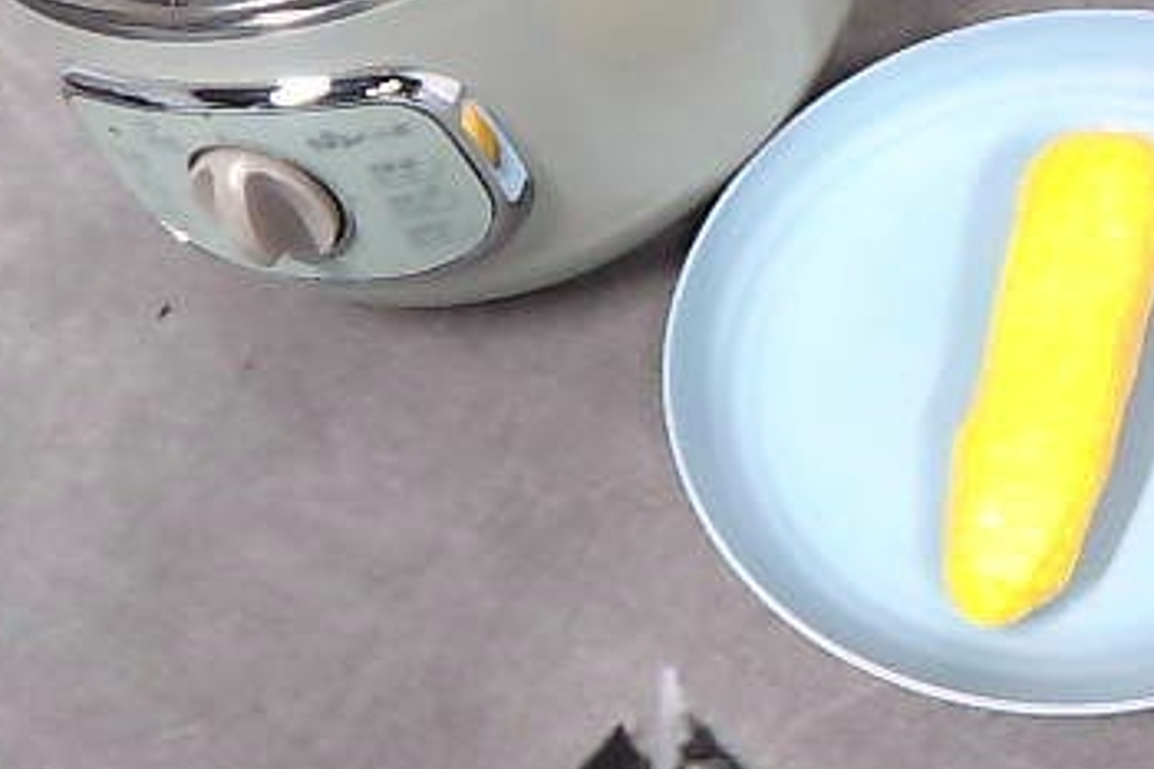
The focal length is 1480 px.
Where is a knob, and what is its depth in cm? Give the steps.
Location: (275, 212)
Opposite edges: (210, 150), (320, 259)
Apparent size = √((320 − 210)² + (259 − 150)²) = 155 px
Real size ≈ 3.7 cm
Distance from the camera = focal length × real size / apparent size = 1480 × 3.7 / 155 = 35.3 cm
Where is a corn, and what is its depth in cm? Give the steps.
Location: (1093, 229)
Opposite edges: (991, 625), (1120, 134)
Apparent size = √((1120 − 991)² + (625 − 134)²) = 508 px
Real size ≈ 12.7 cm
Distance from the camera = focal length × real size / apparent size = 1480 × 12.7 / 508 = 37.0 cm
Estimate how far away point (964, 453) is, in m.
0.356
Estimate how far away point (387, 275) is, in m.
0.383
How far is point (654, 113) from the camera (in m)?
0.373
